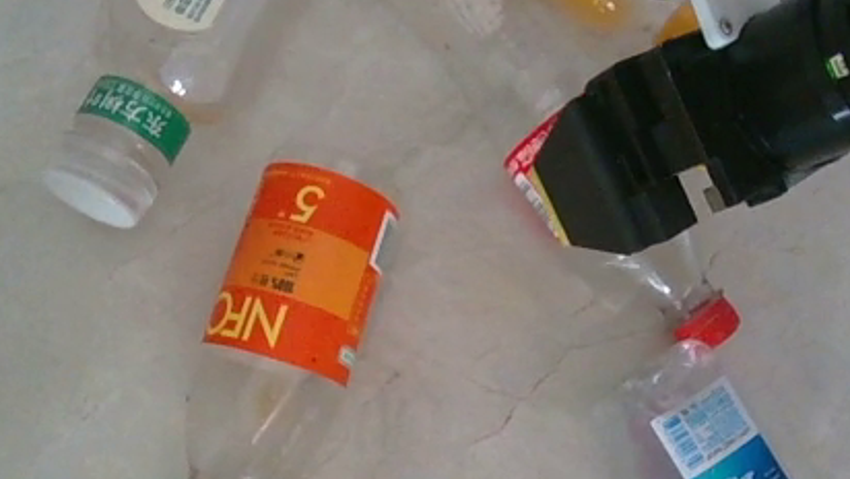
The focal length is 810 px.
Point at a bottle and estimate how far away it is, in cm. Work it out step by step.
Location: (201, 1)
Edge pixels: (104, 6), (257, 88)
Size in pixels = √((257 − 104)² + (88 − 6)²) = 174 px
Real size ≈ 7.4 cm
Distance = focal length × real size / size in pixels = 810 × 7.4 / 174 = 34.4 cm
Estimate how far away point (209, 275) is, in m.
0.35
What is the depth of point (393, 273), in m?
0.37
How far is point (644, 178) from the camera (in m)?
0.29
